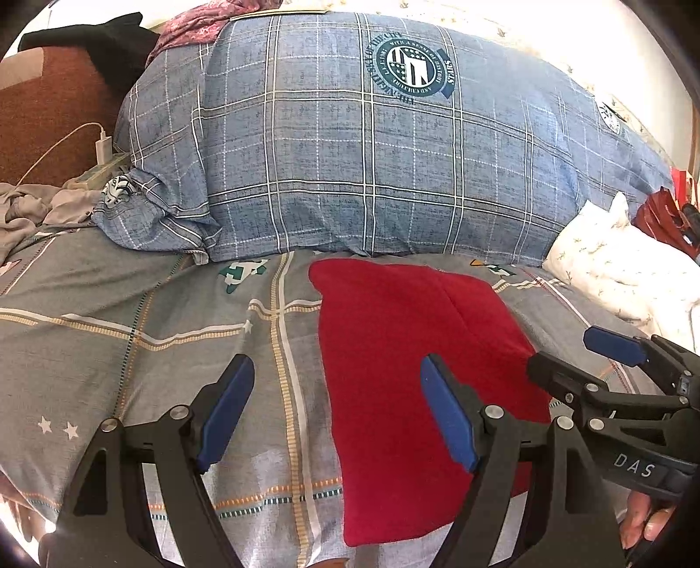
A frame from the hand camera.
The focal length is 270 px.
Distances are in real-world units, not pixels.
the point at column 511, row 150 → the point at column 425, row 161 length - 7.3 inches
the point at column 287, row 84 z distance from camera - 13.3 inches
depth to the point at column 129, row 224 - 11.6 inches
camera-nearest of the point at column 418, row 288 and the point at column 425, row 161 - The point at column 418, row 288
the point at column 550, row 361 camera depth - 4.5 inches
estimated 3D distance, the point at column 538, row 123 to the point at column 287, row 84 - 18.9 inches
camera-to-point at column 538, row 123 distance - 13.8 inches
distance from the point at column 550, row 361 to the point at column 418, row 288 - 5.5 inches
